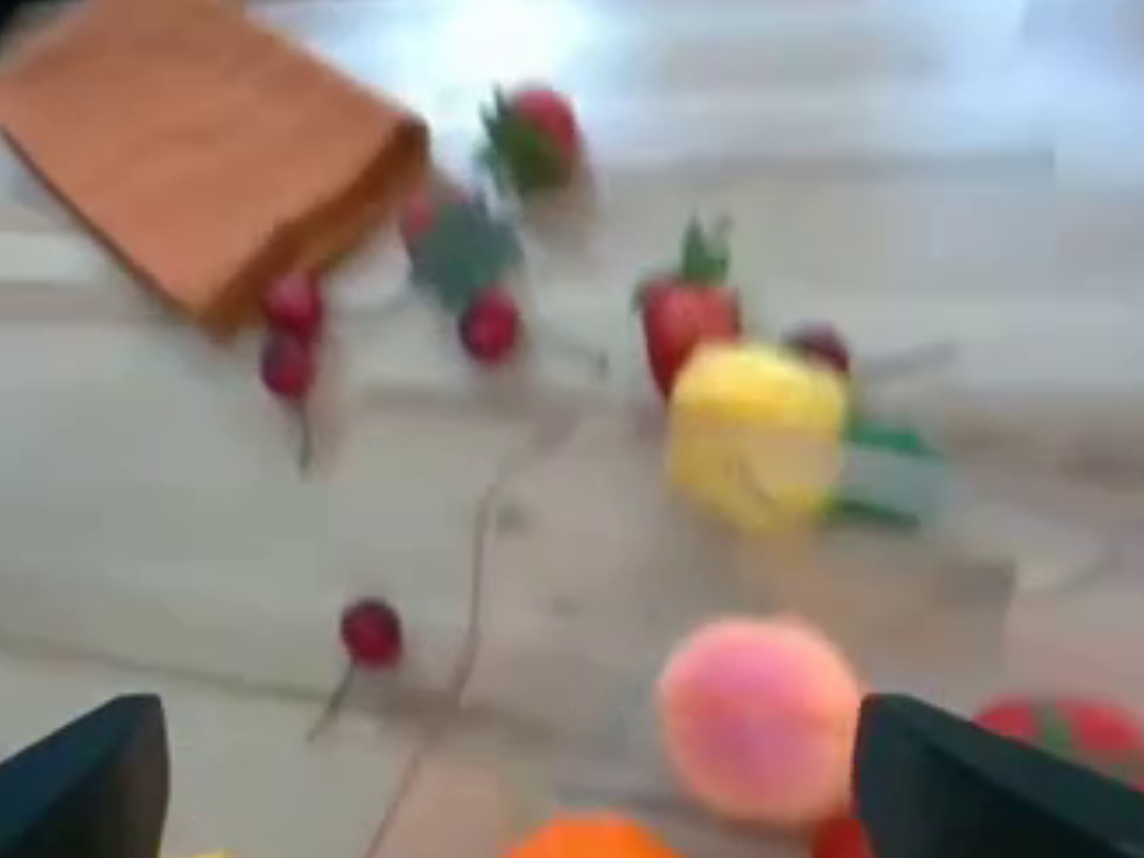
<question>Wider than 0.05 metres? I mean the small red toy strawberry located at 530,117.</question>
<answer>no</answer>
